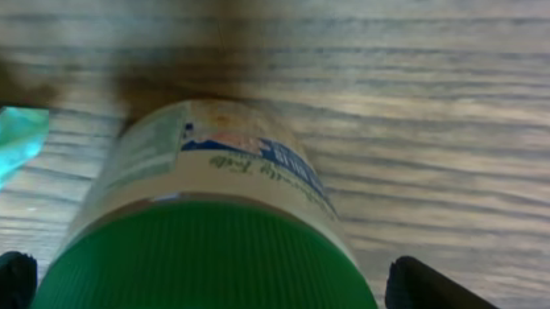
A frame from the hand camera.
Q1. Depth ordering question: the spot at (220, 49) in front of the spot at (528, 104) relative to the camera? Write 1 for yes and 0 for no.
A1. 1

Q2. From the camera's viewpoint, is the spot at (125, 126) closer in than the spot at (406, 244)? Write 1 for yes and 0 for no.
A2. 1

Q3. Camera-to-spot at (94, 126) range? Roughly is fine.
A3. 13 cm, roughly.

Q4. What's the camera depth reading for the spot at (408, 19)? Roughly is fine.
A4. Around 13 cm.

